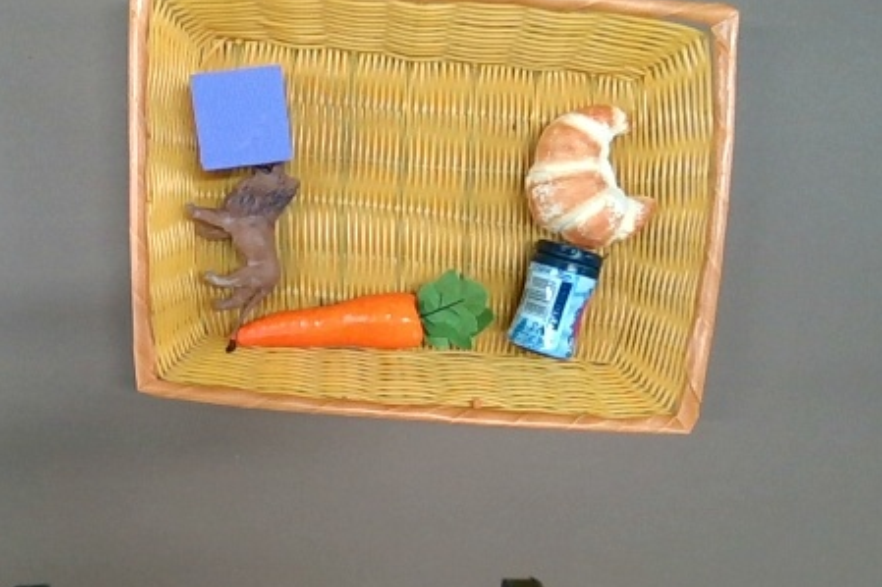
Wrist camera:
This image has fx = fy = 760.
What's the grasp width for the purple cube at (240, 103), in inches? approximately 2.3in
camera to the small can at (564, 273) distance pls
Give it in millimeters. approximately 527mm
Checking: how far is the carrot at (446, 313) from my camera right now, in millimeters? approximately 542mm
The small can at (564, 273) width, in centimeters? approximately 4.2cm
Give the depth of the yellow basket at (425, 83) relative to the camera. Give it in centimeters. approximately 54.7cm
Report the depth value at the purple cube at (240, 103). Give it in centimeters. approximately 48.7cm
